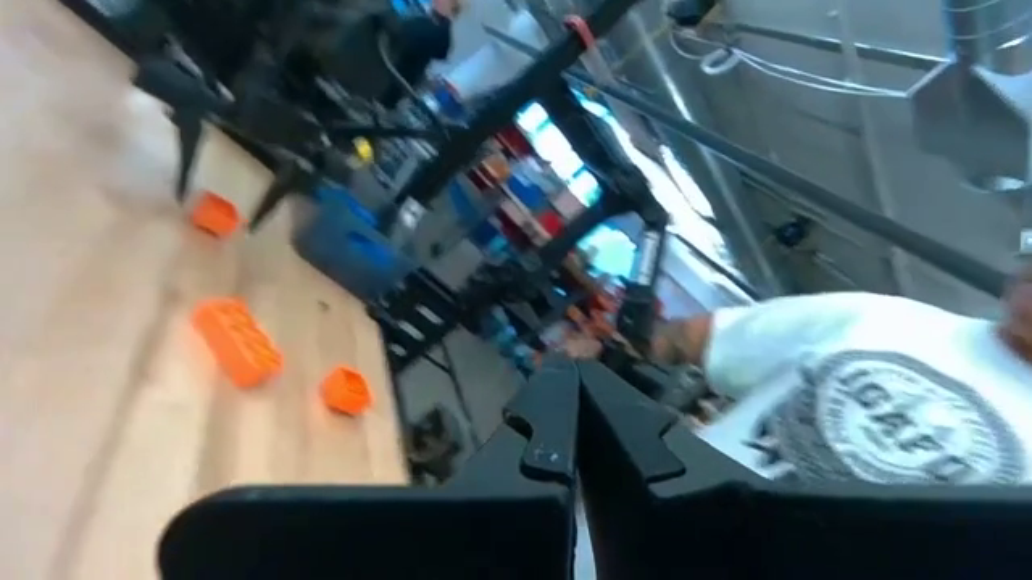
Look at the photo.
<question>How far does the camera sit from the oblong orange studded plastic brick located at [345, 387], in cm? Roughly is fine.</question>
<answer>44 centimeters.</answer>
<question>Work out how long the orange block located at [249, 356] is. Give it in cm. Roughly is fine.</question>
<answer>7 centimeters.</answer>
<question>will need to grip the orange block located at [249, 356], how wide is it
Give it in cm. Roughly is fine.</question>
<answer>4 centimeters.</answer>
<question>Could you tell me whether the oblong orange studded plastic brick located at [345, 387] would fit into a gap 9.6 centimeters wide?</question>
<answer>Yes.</answer>
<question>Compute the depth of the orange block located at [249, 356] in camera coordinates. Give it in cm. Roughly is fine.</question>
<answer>37 centimeters.</answer>
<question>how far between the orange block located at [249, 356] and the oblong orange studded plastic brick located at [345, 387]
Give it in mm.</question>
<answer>92 millimeters.</answer>
